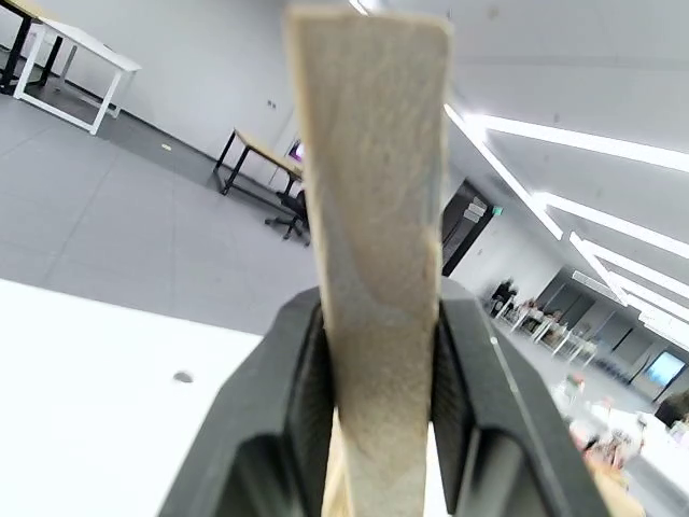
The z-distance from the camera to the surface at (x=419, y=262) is 6.4 cm.
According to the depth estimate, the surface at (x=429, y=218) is 6.2 cm from the camera.
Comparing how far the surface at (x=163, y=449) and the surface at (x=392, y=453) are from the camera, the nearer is the surface at (x=392, y=453).
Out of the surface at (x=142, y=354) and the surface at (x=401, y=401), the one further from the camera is the surface at (x=142, y=354).
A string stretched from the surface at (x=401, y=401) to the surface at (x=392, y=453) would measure 1.8 cm.
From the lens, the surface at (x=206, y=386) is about 48.8 cm away.
